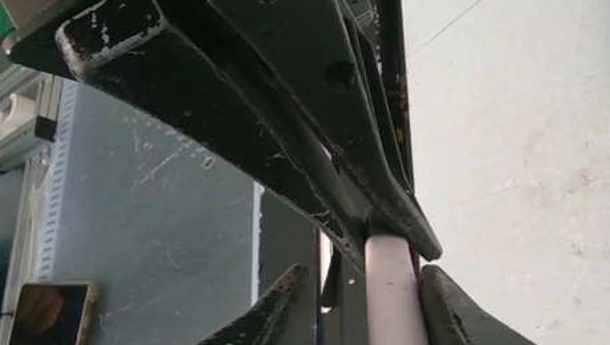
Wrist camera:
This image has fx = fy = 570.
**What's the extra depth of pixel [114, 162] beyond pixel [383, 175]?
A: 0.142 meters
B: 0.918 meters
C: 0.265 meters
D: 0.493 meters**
D: 0.493 meters

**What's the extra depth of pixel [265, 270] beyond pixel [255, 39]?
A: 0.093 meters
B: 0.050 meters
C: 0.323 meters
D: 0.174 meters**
C: 0.323 meters

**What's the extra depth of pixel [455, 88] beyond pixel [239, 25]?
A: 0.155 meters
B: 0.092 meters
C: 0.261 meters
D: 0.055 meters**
C: 0.261 meters

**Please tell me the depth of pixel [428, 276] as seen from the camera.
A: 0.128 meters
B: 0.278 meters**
A: 0.128 meters

